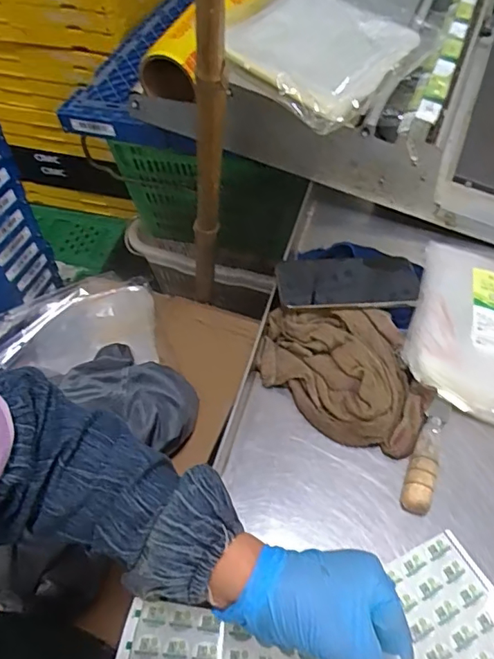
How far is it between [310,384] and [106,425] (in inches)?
9.10

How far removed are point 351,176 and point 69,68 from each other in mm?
704

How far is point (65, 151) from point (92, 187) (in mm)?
114

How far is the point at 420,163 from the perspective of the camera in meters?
0.601

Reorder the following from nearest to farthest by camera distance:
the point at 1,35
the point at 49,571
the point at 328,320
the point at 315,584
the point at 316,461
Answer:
the point at 315,584 → the point at 316,461 → the point at 328,320 → the point at 49,571 → the point at 1,35

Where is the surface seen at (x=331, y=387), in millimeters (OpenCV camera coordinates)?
(87, 60, 525)

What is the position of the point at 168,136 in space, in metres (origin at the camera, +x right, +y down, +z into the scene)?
(-0.111, -0.273, 0.720)

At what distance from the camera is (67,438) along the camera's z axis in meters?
0.344

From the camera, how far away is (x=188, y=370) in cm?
88.8

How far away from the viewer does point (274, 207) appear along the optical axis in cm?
101.0

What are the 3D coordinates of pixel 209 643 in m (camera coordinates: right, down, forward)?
(-0.030, 0.253, 0.410)

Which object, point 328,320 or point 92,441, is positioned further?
point 328,320

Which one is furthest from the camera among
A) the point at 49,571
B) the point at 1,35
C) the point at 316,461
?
the point at 1,35

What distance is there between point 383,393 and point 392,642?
0.246 metres

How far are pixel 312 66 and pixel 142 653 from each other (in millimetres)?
624

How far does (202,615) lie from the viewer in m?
0.418

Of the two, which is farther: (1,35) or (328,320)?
(1,35)

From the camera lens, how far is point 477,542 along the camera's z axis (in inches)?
18.04

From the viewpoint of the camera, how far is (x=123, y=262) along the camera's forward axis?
120.3 centimetres

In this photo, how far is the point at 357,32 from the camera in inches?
25.69

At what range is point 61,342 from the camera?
814 mm

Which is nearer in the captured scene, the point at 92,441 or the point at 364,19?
the point at 92,441

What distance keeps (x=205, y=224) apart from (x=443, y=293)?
0.345 meters
